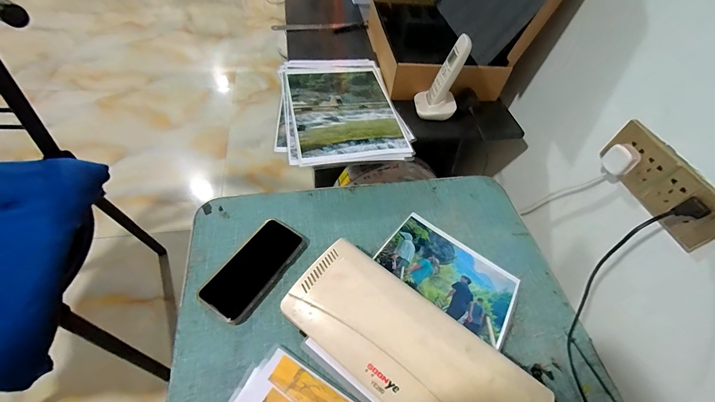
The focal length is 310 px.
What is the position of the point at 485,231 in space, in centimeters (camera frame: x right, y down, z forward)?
(23.5, 5.6, 56.9)

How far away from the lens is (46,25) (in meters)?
1.830

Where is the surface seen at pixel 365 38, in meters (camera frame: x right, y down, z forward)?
(0.023, -0.482, 0.925)

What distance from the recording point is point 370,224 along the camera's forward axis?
1.804 feet

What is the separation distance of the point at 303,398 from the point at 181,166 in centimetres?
105.5

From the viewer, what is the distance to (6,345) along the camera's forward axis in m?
0.402

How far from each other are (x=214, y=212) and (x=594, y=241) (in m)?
0.702

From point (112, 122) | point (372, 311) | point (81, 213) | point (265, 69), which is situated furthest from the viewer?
point (265, 69)

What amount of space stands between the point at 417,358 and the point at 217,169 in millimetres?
1045

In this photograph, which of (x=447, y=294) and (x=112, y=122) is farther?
(x=112, y=122)

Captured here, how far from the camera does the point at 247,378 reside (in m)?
0.398

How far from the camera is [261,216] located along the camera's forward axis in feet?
1.795

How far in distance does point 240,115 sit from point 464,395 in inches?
54.37

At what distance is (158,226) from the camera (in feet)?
3.363

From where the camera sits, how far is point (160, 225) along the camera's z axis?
1.027 metres

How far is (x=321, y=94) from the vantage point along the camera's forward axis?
67.1cm

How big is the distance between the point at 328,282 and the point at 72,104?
1607mm

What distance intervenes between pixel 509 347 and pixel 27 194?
78.8 cm

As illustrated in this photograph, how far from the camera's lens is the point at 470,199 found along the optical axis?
61.1 centimetres

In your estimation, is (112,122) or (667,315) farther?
(112,122)

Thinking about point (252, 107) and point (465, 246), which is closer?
point (465, 246)

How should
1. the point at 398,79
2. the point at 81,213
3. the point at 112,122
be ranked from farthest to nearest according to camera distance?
the point at 112,122
the point at 398,79
the point at 81,213

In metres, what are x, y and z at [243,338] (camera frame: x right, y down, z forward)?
(-0.157, 0.190, 0.429)
